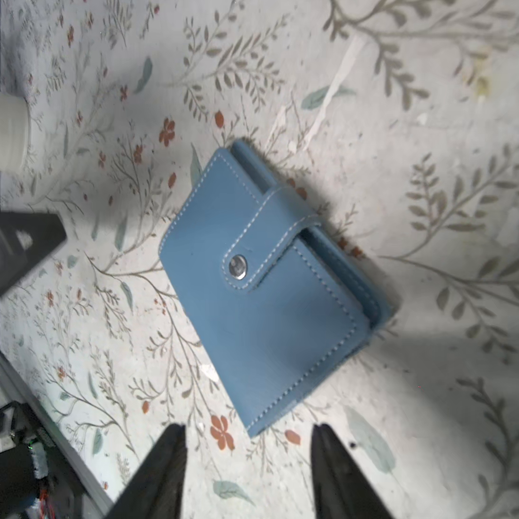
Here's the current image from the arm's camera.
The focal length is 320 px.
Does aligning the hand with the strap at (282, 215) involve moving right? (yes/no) Yes.
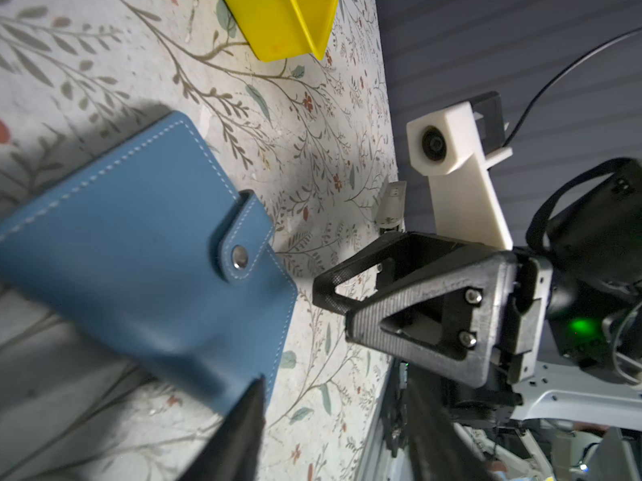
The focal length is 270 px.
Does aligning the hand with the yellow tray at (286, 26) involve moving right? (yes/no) No.
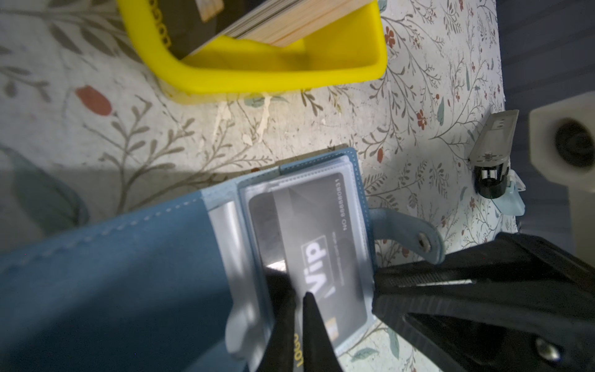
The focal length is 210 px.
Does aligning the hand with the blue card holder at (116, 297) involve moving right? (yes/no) No.
